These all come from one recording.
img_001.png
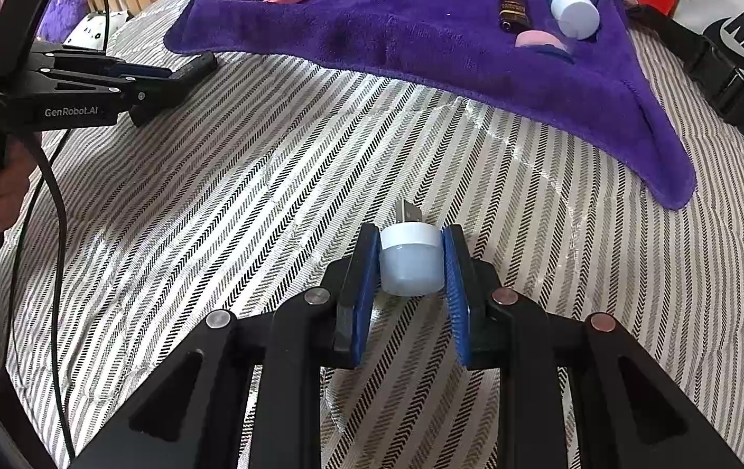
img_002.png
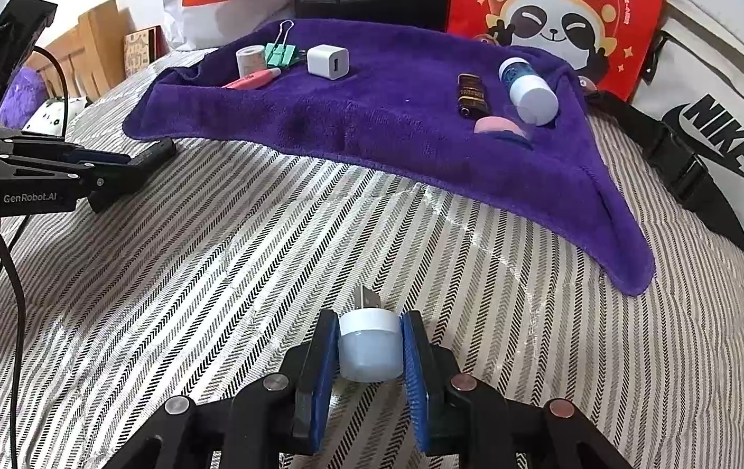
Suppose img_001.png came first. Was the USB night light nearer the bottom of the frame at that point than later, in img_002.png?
no
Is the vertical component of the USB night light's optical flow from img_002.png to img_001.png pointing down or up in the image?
up
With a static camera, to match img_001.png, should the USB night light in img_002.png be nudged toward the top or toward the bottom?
toward the top
